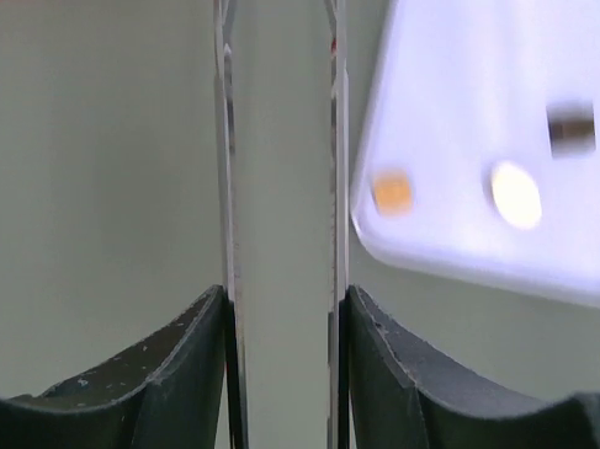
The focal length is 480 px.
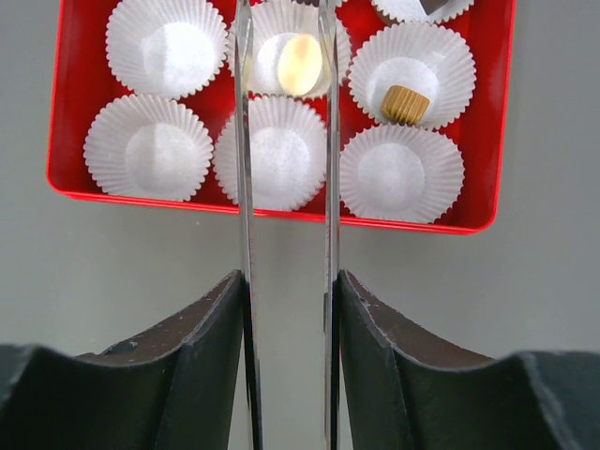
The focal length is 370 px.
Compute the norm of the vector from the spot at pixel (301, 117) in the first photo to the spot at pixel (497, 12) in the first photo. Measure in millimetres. 168
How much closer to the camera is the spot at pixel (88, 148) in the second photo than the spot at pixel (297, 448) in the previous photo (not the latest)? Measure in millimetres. 139
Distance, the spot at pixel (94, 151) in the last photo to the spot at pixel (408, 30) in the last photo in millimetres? 215
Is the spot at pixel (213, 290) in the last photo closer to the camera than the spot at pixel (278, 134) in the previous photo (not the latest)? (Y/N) Y.
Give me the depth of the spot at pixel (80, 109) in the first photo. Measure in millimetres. 375
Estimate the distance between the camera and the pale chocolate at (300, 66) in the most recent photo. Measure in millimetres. 237
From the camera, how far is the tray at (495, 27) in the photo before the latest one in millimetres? 365
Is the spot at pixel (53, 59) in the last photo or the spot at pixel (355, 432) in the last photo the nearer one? spot at pixel (355, 432) in the last photo
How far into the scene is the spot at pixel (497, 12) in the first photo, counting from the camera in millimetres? 365
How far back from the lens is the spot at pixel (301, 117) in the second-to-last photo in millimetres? 369
